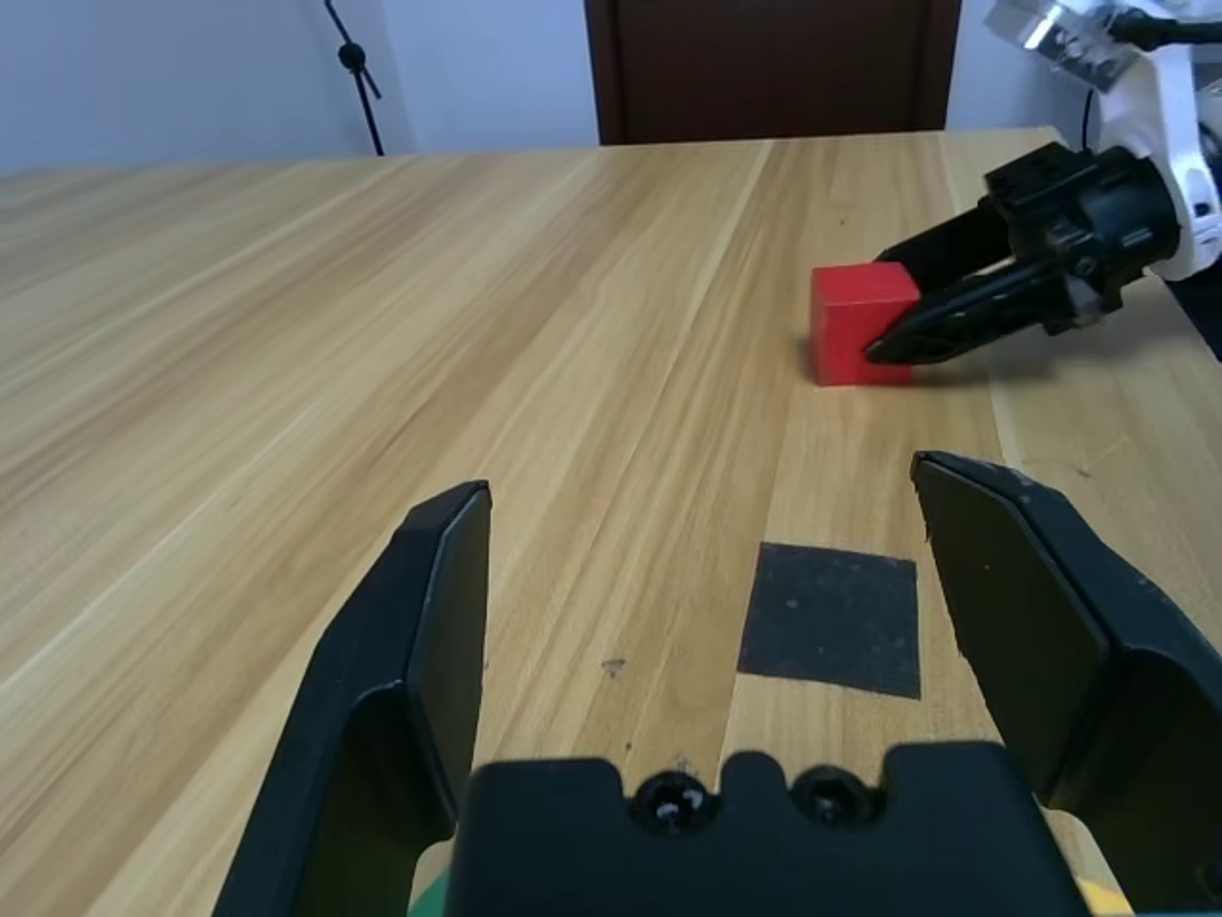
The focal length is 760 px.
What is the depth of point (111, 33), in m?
1.10
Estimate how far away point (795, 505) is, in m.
0.27
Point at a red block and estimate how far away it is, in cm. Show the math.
Position in the image: (860, 327)
Edges: (864, 264), (864, 384)
Span in pixels = 384 - 264 = 120 px
True span: about 5.3 cm
Distance = focal length * true span / span in pixels = 760 * 5.3 / 120 = 33.6 cm
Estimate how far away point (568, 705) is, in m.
0.21
